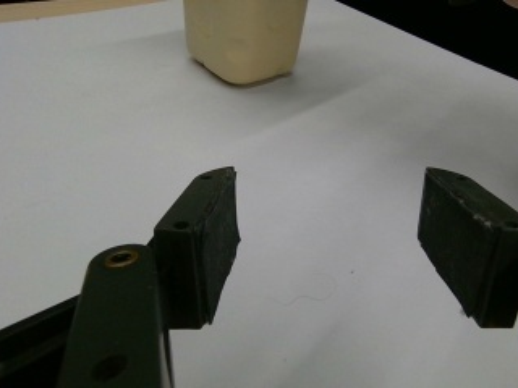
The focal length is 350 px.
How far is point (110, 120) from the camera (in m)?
0.237
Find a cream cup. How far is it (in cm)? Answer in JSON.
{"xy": [246, 37], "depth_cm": 27.1}
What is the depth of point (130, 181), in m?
0.203
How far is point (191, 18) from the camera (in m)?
0.289
